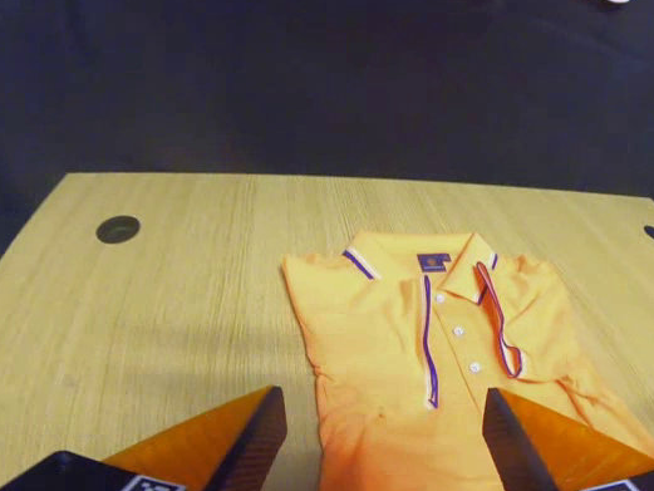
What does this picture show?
A yellow-orange polo shirt with striped trim lies on a pale wood-grain table, with two gripper fingers in the foreground and a dark backdrop behind.

Camera-to-surface at x=424, y=448 range?
Approx. 9.9 inches.

What is the range offset of the surface at x=181, y=251 behind the pale wood-grain table at x=136, y=323?
Approx. 3.4 inches.

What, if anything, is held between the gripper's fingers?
The gripper's fingers are open and don't appear to be holding anything.

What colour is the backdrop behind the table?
Very dark, almost black

I want to know how far the surface at x=216, y=443 is from the camera.
Approx. 4.2 inches.

So how far away from us is the surface at x=478, y=319 in this picture?
Approx. 14.1 inches.

